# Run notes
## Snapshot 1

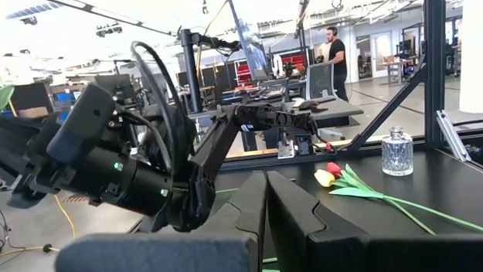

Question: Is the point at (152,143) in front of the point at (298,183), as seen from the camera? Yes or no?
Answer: yes

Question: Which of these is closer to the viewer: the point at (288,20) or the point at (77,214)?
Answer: the point at (77,214)

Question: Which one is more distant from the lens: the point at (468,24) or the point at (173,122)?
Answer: the point at (468,24)

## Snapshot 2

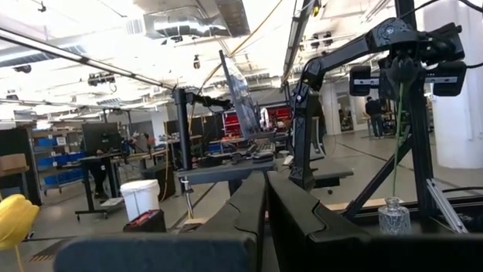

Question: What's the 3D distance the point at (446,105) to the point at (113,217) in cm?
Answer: about 503.3 centimeters

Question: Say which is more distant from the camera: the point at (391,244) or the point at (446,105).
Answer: the point at (446,105)

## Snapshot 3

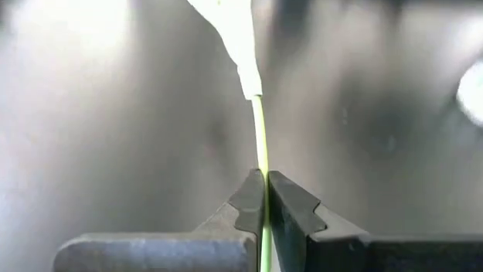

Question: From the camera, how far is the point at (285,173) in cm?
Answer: about 17.7 centimeters

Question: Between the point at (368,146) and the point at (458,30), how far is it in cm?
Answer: about 20.1 centimeters

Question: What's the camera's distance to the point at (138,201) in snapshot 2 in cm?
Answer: about 299.3 centimeters

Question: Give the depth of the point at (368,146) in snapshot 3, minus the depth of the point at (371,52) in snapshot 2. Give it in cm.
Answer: -37.2 centimeters

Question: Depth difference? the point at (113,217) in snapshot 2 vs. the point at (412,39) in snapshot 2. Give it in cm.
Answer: about 317.0 centimeters

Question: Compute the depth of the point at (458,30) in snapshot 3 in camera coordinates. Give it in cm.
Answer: about 26.9 centimeters

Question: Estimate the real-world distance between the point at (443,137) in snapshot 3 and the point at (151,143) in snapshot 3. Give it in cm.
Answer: about 22.8 centimeters

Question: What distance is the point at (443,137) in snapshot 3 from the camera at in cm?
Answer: about 19.8 centimeters

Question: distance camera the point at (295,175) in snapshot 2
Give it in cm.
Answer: about 71.8 centimeters

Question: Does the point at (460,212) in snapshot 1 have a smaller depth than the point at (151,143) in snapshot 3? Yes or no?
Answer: no

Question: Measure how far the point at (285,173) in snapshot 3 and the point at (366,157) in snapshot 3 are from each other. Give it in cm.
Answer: about 6.4 centimeters

